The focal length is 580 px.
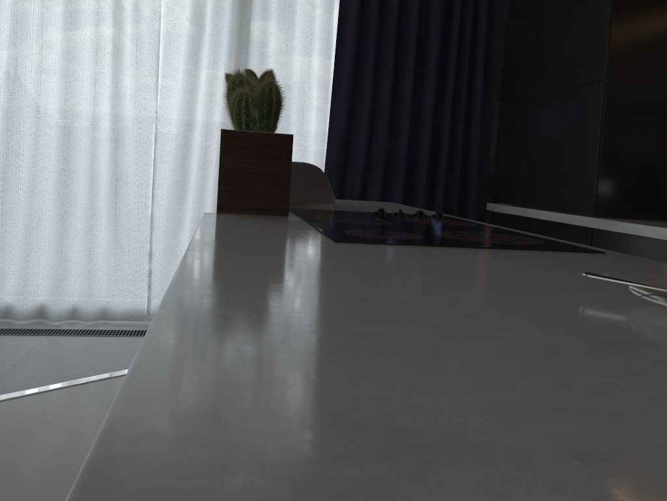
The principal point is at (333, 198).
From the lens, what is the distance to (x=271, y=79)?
5.14 ft

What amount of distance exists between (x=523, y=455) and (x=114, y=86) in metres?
3.04

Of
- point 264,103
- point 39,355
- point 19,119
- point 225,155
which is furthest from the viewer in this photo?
point 19,119

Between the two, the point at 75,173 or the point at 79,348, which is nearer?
the point at 79,348

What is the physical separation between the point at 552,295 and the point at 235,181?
933 mm

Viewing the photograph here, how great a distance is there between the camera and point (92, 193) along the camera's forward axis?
9.82 feet

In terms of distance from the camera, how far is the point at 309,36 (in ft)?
10.3

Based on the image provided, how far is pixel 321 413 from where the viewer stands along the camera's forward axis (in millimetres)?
277

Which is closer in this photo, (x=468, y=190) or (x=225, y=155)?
(x=225, y=155)

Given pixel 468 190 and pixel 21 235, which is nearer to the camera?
pixel 21 235

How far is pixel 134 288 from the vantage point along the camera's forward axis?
3079 mm

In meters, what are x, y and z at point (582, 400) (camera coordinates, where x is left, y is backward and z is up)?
(-0.14, -0.32, -0.11)

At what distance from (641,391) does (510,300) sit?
240 mm

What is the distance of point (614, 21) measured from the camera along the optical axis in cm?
235

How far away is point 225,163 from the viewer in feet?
4.59

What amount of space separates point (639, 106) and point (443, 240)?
1.76 meters

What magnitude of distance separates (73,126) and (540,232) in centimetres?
240

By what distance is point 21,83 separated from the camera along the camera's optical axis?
2.91m

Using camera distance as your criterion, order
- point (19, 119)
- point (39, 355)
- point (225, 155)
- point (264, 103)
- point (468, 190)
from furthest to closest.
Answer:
1. point (468, 190)
2. point (19, 119)
3. point (39, 355)
4. point (264, 103)
5. point (225, 155)

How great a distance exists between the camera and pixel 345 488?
0.21 meters

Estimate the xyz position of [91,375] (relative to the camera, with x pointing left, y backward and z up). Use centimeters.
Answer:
(98, -232, -71)

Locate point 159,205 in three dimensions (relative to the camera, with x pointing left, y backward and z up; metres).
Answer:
(0.93, -3.08, -0.03)

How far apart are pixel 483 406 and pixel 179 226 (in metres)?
2.91
